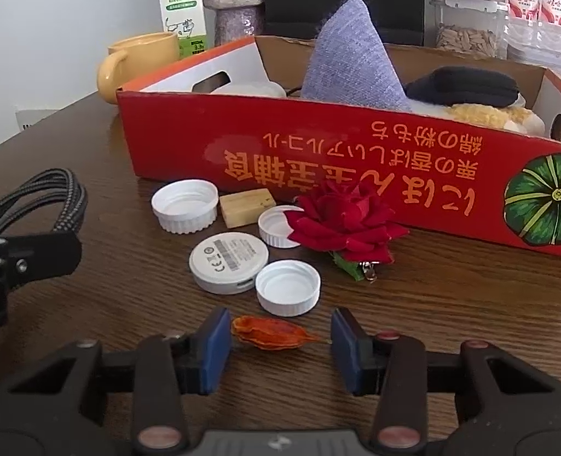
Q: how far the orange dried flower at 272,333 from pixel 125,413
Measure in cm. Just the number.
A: 6.8
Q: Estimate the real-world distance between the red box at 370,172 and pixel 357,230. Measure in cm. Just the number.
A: 4.3
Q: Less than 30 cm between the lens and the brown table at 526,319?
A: Yep
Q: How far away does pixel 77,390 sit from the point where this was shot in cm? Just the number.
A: 6.6
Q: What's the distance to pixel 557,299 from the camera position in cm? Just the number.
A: 17.5
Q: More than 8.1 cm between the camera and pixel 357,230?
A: Yep
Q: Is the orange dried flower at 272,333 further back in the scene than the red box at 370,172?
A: Nope
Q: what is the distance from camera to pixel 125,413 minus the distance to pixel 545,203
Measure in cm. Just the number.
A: -4.6
